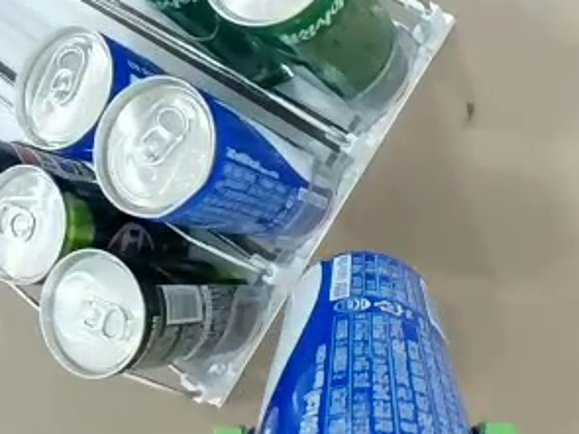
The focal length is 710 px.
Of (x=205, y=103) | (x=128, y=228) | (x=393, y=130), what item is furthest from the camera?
(x=393, y=130)

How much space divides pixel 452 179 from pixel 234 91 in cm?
13.3

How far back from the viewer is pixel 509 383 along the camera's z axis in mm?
337

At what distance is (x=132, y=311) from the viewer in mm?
273

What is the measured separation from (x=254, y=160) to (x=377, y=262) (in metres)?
0.097

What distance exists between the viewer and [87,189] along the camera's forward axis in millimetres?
308

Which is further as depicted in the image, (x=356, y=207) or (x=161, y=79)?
(x=356, y=207)

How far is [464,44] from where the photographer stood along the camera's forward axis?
1.183ft

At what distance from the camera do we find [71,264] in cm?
28.2

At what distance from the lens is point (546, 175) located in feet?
1.116

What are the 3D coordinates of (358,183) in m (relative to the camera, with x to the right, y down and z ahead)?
(0.036, -0.018, 0.373)

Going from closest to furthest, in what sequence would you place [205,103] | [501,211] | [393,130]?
1. [205,103]
2. [501,211]
3. [393,130]

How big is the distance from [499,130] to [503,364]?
0.120m

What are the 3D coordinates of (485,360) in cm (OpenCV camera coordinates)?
(9.9, 7.3, 34.2)

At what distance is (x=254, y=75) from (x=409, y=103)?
86mm

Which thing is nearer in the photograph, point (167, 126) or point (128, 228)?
point (167, 126)

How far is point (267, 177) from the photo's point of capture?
292 mm

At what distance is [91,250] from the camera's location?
27.8cm

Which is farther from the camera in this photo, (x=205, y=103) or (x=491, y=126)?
(x=491, y=126)

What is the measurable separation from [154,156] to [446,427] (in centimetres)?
16.4

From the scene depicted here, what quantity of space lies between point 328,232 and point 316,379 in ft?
0.789

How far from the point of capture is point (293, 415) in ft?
0.419

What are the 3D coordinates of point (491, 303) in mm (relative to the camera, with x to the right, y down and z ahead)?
(101, 44, 344)
